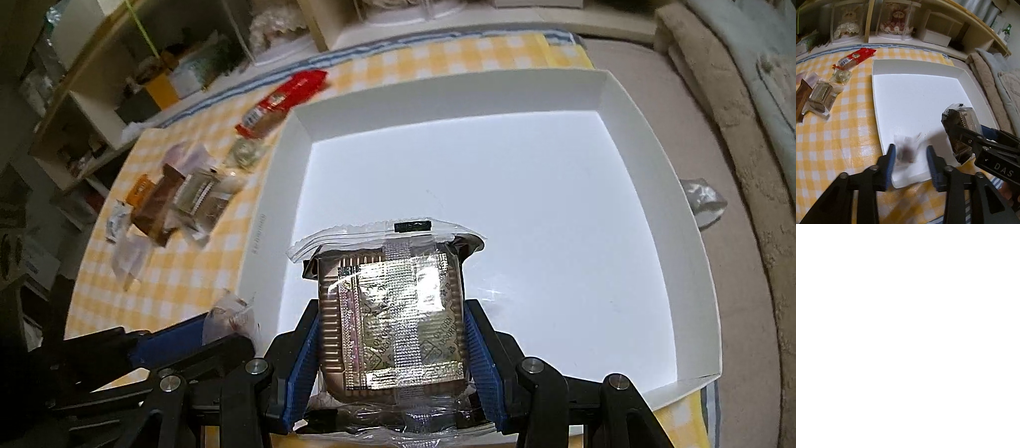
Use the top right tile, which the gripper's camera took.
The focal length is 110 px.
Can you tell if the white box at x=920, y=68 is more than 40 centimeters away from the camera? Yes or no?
no

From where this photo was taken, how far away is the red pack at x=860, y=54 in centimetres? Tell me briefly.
I'd estimate 29.1 centimeters.

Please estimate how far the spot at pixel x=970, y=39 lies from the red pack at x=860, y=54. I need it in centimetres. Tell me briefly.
roughly 77.4 centimeters

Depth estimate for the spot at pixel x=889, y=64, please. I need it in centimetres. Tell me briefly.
I'd say 27.1 centimeters.

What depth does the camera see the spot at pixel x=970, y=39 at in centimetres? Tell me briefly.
I'd say 57.3 centimeters.

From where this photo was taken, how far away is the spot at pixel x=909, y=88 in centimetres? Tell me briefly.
28.4 centimeters, roughly.

